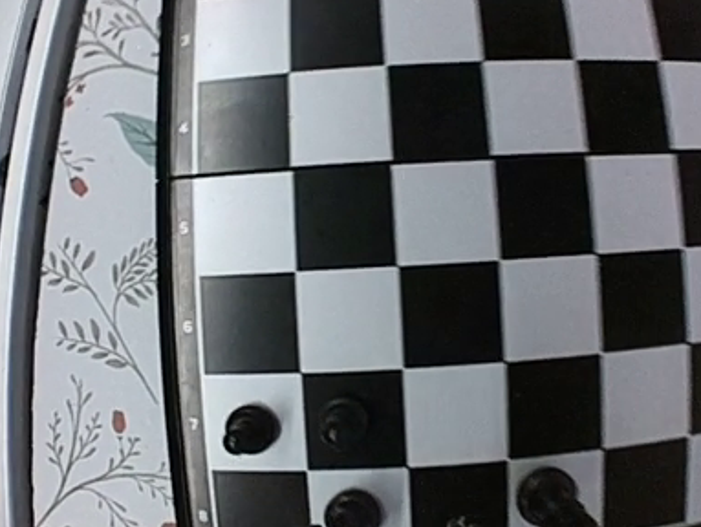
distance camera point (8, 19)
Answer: The distance between the lens and point (8, 19) is 0.22 meters.
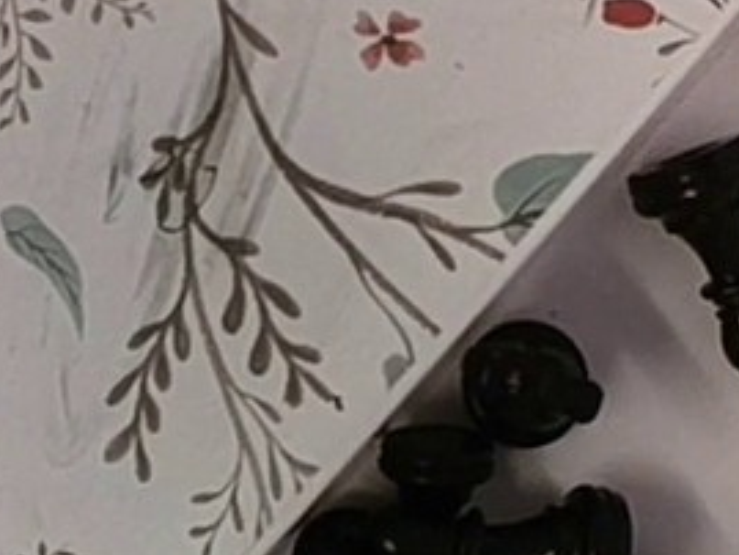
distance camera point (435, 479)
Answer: The distance between the lens and point (435, 479) is 0.12 meters.
